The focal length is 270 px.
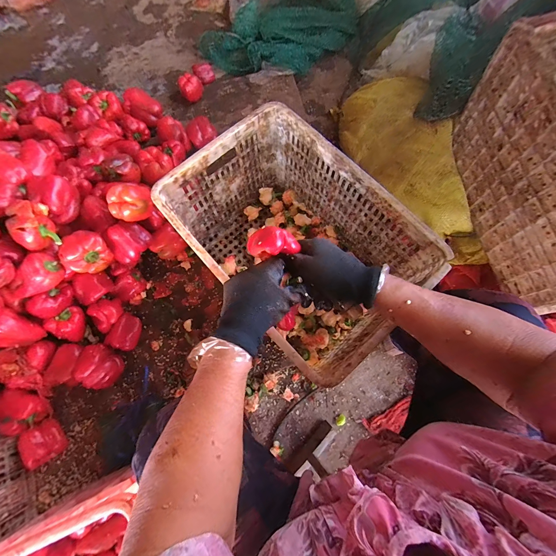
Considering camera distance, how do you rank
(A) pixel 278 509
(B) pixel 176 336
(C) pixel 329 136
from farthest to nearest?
1. (C) pixel 329 136
2. (B) pixel 176 336
3. (A) pixel 278 509

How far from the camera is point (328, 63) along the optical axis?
1000mm

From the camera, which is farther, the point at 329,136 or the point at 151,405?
the point at 329,136

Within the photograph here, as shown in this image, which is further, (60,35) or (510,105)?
(60,35)

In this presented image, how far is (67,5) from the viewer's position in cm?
110.4

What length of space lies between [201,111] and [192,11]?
52.0 cm

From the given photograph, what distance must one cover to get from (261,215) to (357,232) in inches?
12.46

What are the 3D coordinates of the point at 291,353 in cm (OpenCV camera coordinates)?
(2.3, 12.8, 45.5)

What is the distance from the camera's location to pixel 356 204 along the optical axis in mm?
622

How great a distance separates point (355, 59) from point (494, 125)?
0.691 meters

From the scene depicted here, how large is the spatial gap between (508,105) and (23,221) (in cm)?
101.4

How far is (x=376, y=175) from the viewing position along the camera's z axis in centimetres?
79.3

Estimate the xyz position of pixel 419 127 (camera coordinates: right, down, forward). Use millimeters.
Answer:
(381, -406, 731)

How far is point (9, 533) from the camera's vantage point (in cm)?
58.3

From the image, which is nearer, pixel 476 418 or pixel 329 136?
pixel 476 418

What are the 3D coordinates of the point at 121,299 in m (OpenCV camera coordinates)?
(-0.430, 0.059, 0.743)

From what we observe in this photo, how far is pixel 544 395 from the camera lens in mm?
234

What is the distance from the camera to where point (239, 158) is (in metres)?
0.659

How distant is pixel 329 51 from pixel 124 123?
762 millimetres

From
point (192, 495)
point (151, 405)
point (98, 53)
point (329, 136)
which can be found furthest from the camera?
point (98, 53)

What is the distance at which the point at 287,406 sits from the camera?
71.1 centimetres

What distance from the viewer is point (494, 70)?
1.796 feet

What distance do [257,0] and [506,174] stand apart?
3.694 feet
